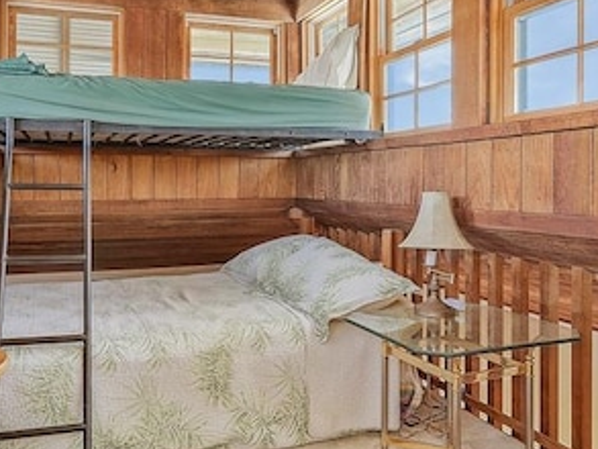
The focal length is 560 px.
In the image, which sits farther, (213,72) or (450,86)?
(213,72)

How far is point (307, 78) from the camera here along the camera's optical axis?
11.2 ft

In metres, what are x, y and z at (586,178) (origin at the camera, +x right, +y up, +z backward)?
(1.00, 0.17, -2.04)

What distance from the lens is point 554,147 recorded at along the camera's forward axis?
216 centimetres

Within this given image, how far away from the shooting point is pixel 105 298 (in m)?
2.68

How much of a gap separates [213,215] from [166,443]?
1.97 metres

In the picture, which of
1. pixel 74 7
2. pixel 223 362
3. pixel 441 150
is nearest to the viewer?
pixel 223 362

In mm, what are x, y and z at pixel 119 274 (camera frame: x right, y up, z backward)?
(-1288, -348, -3919)

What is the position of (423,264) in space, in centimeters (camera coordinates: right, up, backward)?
(61, -19, -291)

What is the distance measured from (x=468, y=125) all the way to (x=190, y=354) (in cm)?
158

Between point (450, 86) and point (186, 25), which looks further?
point (186, 25)

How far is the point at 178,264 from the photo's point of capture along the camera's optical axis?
13.5 feet

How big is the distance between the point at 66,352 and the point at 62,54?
2.38 meters

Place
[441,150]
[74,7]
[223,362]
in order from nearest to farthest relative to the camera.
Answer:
[223,362] → [441,150] → [74,7]

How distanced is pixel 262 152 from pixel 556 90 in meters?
2.07

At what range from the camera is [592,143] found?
2016 millimetres

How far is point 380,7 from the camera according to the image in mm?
3325

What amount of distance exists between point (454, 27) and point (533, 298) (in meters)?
1.29

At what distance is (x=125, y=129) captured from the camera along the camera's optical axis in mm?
2491

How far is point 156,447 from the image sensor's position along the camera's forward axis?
2134 millimetres

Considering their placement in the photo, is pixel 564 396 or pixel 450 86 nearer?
pixel 564 396

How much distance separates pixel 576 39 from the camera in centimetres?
224

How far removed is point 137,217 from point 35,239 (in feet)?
2.19
